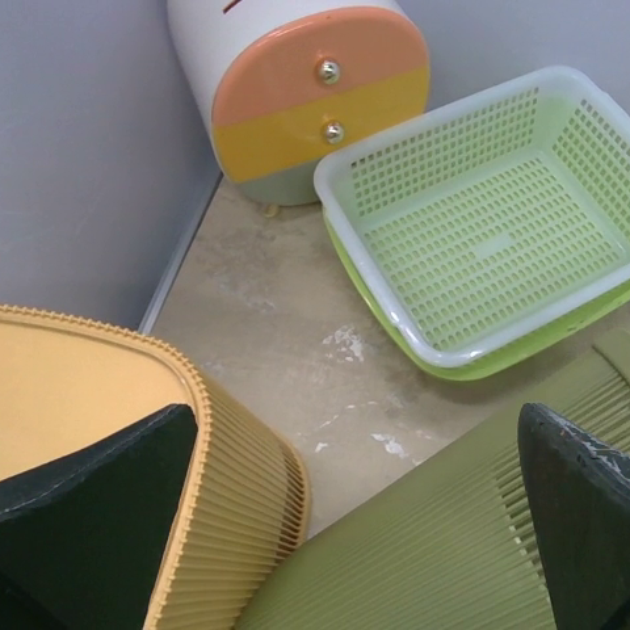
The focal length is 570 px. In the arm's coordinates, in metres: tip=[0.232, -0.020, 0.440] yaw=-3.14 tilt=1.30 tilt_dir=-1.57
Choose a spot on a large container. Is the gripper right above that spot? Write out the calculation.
Large container: at (307, 68)
Where the gripper would land: (364, 546)
Offset right in the image: about -0.059 m
Offset up in the image: about 0.375 m
Image right, in the arm's axes = (cos(yaw), sin(yaw)) = (cos(-3.14), sin(-3.14)) = (-1.000, -0.002)
Image up, in the arm's axes = (-sin(yaw), cos(yaw)) = (0.002, -1.000)
Move = offset right * image right + offset up * image up = -0.059 * (-1.000, -0.002) + 0.375 * (0.002, -1.000) = (0.060, -0.375) m
Goal = tip + move = (0.232, -0.020) + (0.060, -0.375) = (0.292, -0.395) m
Length of the move = sqrt(0.060^2 + (-0.375)^2) = 0.380 m
Lined up (within 0.02 m)? 0.380 >= 0.02, so no
